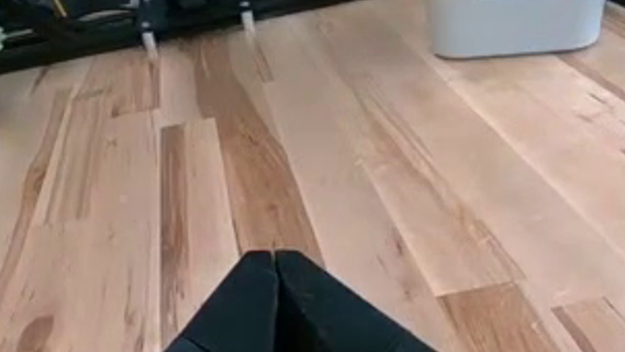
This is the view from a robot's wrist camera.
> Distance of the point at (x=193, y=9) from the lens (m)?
0.708 metres
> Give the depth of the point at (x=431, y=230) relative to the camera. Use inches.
14.7 inches
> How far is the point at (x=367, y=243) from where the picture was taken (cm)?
37.1 centimetres
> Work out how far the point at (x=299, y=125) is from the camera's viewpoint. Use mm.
499 millimetres
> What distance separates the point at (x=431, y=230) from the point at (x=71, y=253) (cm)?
20.9 centimetres
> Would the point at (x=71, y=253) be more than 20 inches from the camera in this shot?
no
